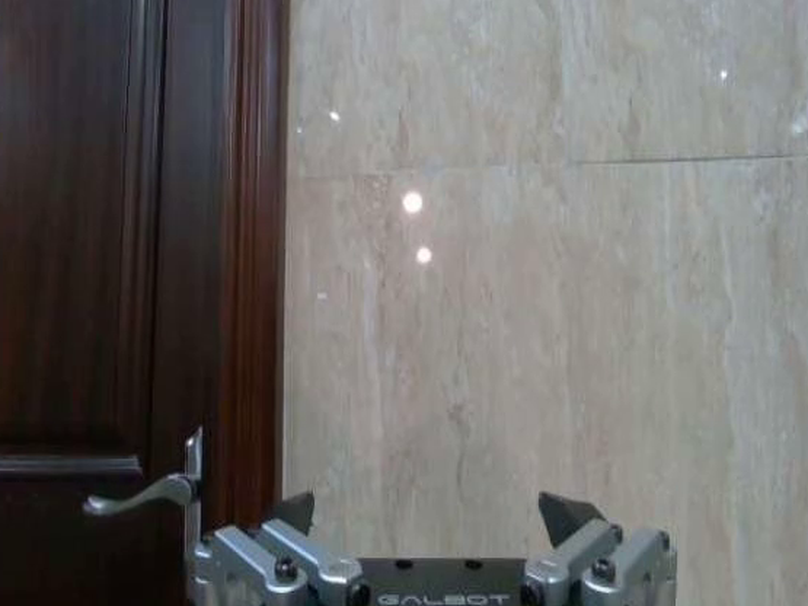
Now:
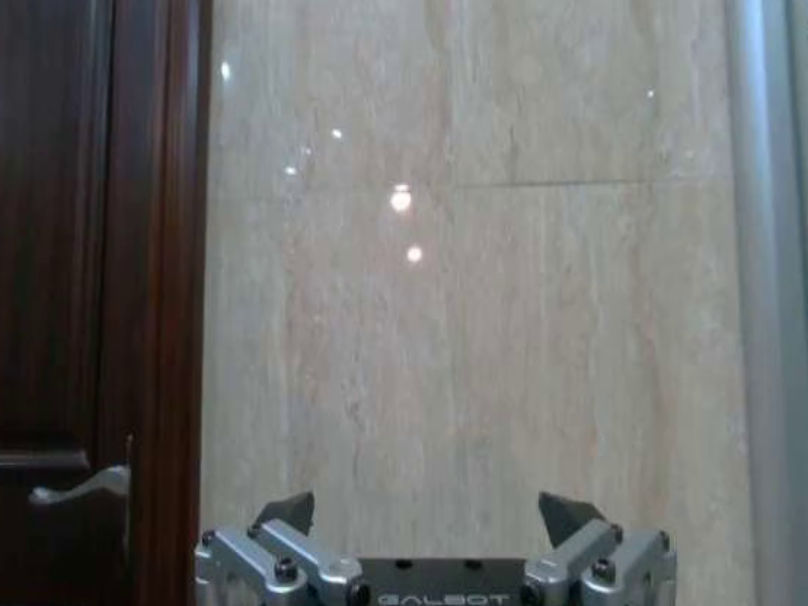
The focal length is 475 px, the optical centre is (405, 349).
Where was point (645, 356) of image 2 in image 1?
[787, 351]
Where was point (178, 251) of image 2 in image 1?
[257, 233]
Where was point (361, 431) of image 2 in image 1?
[465, 436]
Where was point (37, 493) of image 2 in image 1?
[88, 502]
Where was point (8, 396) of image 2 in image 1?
[51, 397]
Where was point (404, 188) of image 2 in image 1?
[509, 164]
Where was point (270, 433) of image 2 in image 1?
[360, 438]
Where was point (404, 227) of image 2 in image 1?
[510, 208]
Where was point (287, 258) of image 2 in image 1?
[378, 242]
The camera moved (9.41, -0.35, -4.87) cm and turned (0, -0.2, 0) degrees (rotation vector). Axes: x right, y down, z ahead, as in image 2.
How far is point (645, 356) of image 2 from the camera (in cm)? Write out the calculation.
In image 1: (787, 351)
Lens distortion: small
Corrected for the turn = (787, 351) rotated by (0, 0.2, 0) degrees = (790, 351)
Parallax in x = 790 - 645 = 145 px
Pixels from centre = 790 - 405 = 385 px
Depth = (focal length × move right - pixels from centre × move ahead) / parallax = (475 × 9.41 - 385 × (-4.87)) / 145 = (4469.75 - (-1874.95)) / 145 = 6344.7 / 145 = 43.8 cm
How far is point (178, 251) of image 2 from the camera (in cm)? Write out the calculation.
In image 1: (257, 233)
Lens distortion: small, but non-square pixels can throw off triangulation
Depth ≈ 45.6 cm
